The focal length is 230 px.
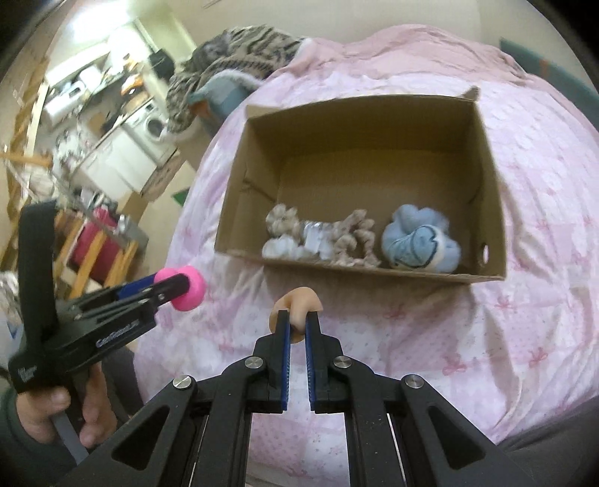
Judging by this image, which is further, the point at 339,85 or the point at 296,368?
the point at 339,85

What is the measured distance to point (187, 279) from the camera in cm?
18.9

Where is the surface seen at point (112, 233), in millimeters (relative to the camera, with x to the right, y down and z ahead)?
(-1201, -167, 1133)

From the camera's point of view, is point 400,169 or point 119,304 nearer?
point 119,304

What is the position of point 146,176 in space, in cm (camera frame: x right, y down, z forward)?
(-178.9, -98.5, 215.8)

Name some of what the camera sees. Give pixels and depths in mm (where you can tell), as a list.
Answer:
- tan toy (299, 304): 125 mm
- box (490, 187)
- blue plush (421, 243): 180 mm

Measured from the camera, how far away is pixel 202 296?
204 mm

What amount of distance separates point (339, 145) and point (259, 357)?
300 millimetres

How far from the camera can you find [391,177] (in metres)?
0.270

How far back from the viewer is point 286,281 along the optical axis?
11.37 inches

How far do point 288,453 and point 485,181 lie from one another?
1.041 ft

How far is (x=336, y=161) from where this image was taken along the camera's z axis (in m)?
0.308

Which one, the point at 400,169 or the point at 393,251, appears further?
the point at 400,169

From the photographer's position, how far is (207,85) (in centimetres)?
47.0

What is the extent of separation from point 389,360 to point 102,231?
1.742m

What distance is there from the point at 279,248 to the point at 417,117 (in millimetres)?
222

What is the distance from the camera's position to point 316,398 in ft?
0.209

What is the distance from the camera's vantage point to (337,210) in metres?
0.294
